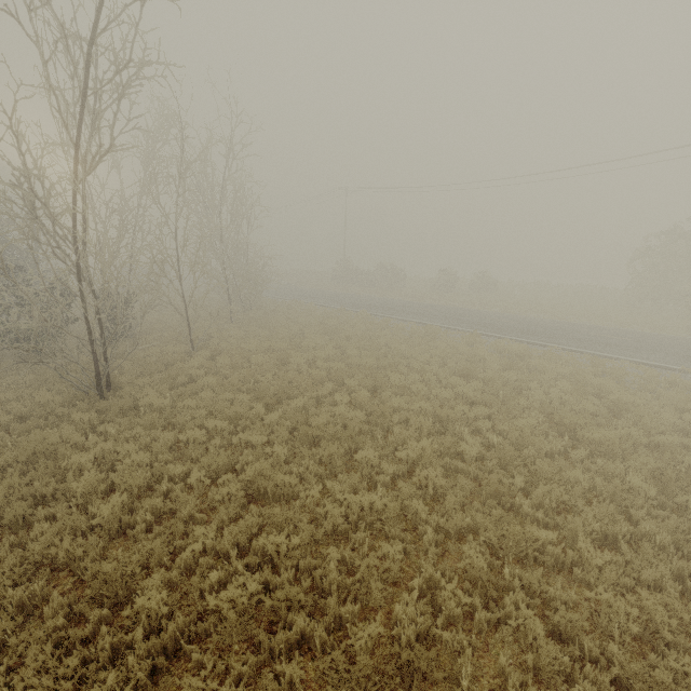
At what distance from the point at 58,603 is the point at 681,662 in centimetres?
764

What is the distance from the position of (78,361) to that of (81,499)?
6998mm

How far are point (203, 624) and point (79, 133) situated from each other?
33.0ft

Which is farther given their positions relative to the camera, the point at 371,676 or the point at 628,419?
the point at 628,419

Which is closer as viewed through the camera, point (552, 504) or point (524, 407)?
point (552, 504)

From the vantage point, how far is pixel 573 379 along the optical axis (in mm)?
12367

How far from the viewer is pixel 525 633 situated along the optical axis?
14.6 feet

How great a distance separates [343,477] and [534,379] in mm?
9010

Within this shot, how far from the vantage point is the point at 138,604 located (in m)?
4.43

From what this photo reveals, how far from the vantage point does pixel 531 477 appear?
7156 mm

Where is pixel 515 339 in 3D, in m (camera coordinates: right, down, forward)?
(9.02, -0.32, 18.33)

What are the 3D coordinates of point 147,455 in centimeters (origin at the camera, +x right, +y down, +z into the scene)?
(-438, 242, 764)

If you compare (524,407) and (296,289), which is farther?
(296,289)

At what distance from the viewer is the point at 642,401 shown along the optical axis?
10.5m

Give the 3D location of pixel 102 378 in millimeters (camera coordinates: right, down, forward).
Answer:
(-7730, 1045, 10969)

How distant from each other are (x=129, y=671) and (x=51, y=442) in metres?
6.19

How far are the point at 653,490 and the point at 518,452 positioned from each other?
232cm

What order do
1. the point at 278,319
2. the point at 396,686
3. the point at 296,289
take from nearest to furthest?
the point at 396,686 < the point at 278,319 < the point at 296,289

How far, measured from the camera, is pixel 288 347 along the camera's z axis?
16.3m

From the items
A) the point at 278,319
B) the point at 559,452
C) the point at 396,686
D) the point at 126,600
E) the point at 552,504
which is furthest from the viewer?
the point at 278,319

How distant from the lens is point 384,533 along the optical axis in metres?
6.17

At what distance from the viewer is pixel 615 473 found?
24.1 ft

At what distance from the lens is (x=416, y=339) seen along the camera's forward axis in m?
17.0
